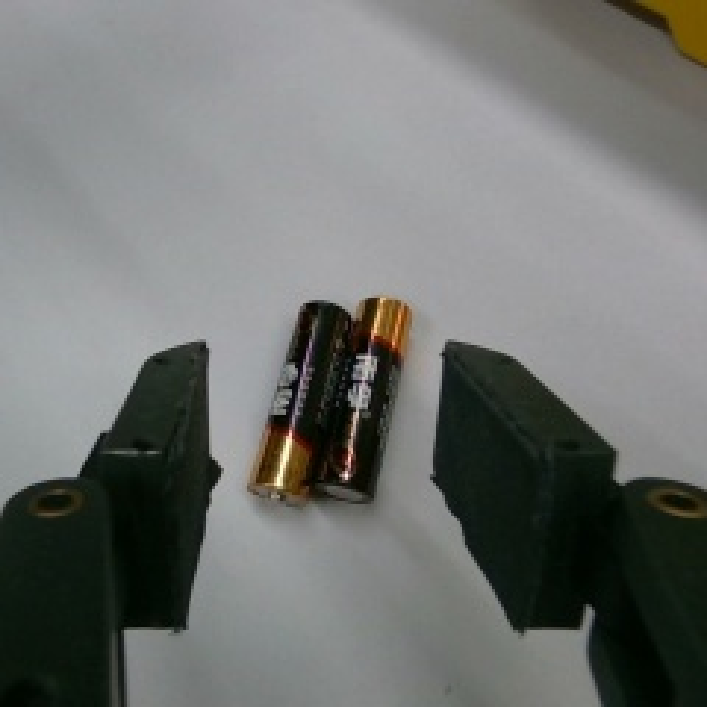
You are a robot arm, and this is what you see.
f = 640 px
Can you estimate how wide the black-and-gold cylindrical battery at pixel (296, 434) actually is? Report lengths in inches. 0.5
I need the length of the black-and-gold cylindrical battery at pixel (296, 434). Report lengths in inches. 1.9
